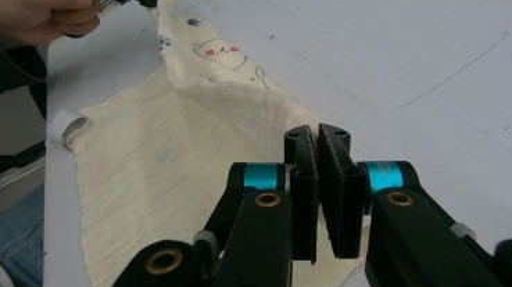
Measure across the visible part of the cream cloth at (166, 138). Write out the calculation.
Actual size ≈ 19.8 cm
Endpoints: (83, 232), (242, 54)
Apparent size = √((242 − 83)² + (232 − 54)²) = 239 px
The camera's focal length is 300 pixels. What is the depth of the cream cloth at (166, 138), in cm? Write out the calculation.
Distance = focal length × actual size ÷ apparent size = 300 × 19.8 ÷ 239 = 24.9 cm
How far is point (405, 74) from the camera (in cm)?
23.9
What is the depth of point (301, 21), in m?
0.326
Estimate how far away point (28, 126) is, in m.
1.467
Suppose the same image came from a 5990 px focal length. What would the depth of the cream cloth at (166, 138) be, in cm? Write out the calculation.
Distance = focal length × actual size ÷ apparent size = 5990 × 19.8 ÷ 239 = 496.2 cm
